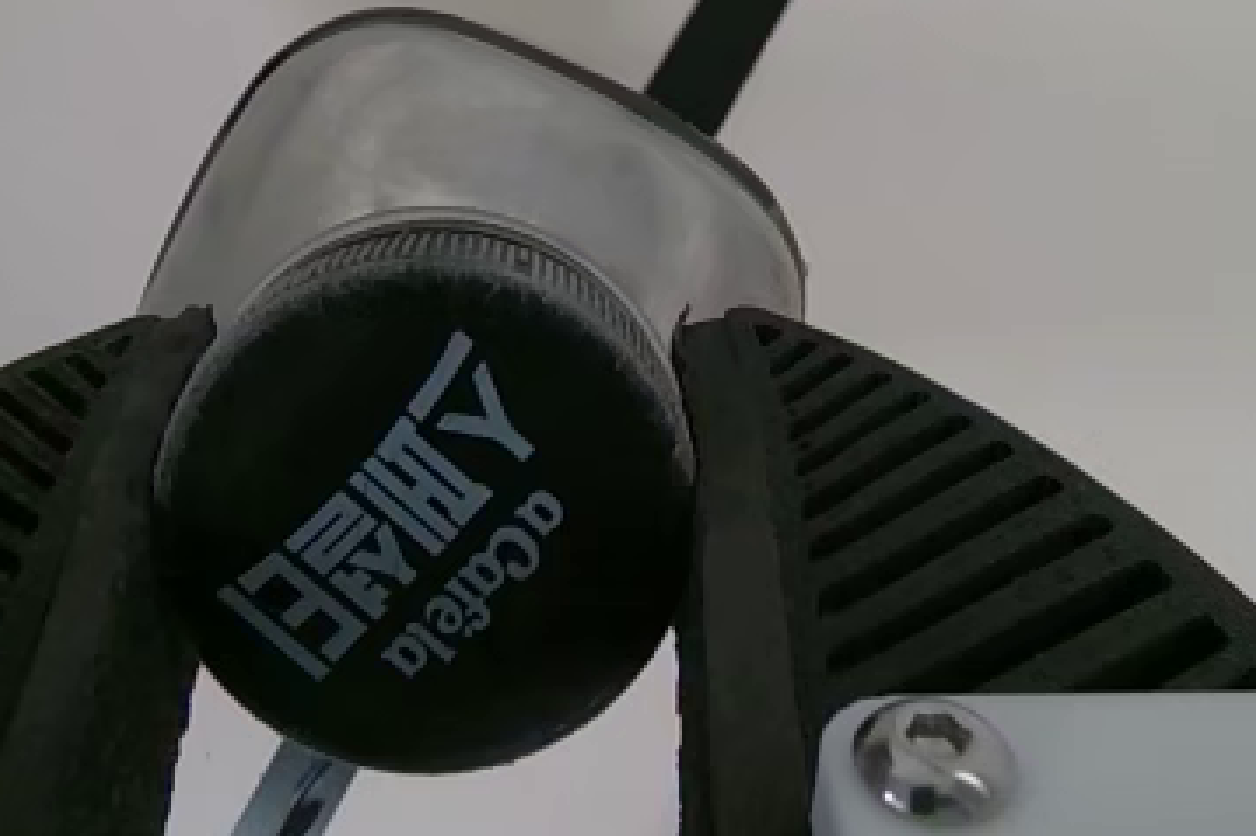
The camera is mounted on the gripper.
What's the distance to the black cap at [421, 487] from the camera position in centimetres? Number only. 9.6
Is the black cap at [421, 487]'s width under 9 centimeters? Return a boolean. true
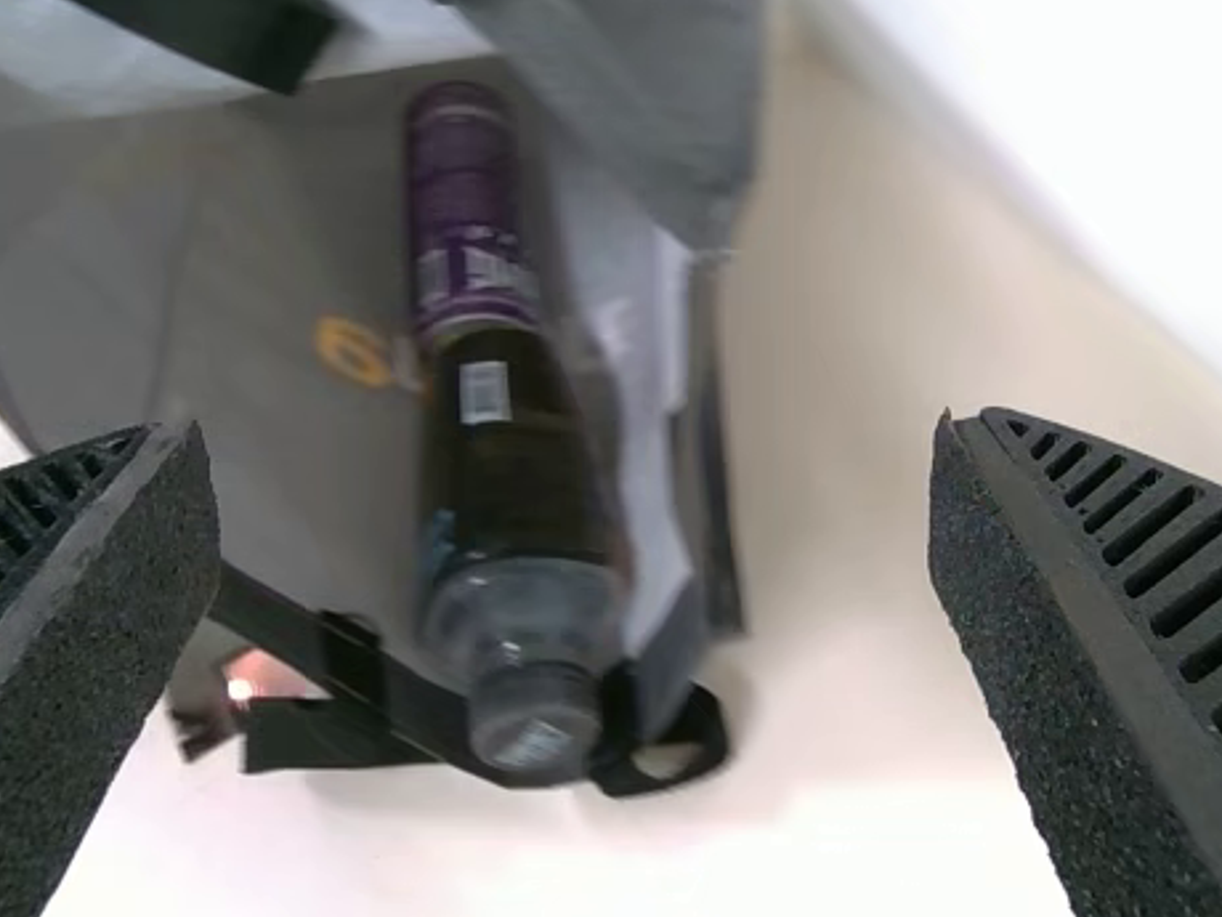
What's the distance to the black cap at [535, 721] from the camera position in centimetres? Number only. 32.5
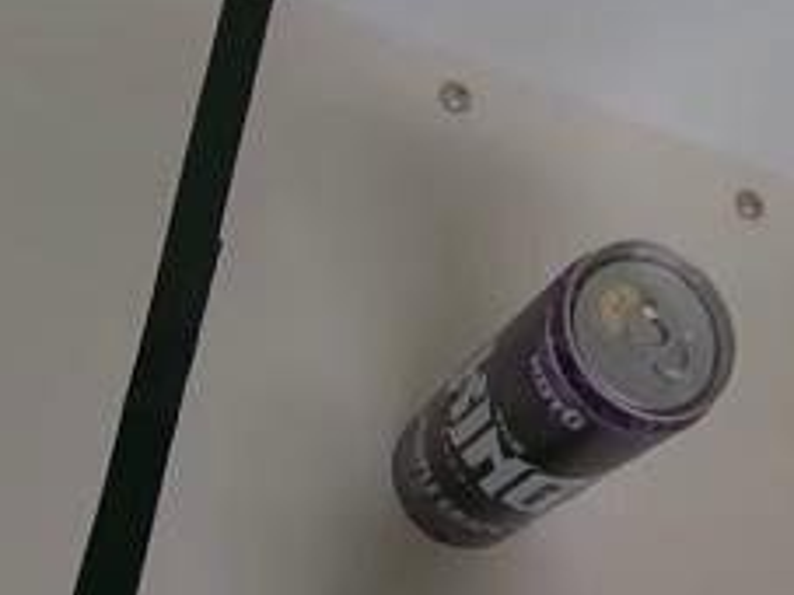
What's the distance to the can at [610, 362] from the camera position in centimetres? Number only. 38.1
